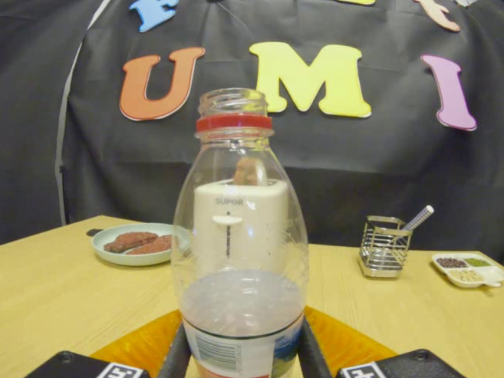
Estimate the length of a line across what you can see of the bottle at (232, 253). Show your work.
Physical size: about 5.7 cm
Edge pixels: (172, 258), (306, 247)
Size in pixels = sqrt((306 - 172)^2 + (258 - 247)^2) = 134 px
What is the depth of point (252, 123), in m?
0.094
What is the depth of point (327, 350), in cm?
9.1
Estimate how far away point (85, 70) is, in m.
0.735
